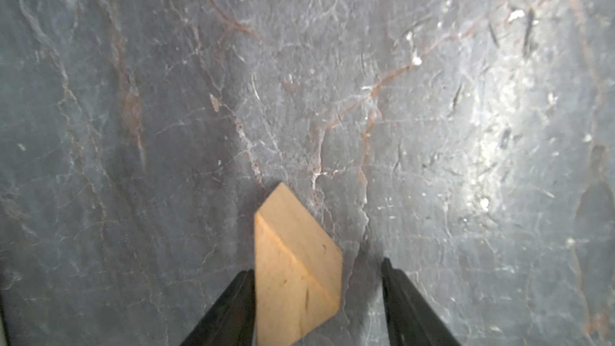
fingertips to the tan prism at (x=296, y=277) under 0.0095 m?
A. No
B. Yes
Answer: A
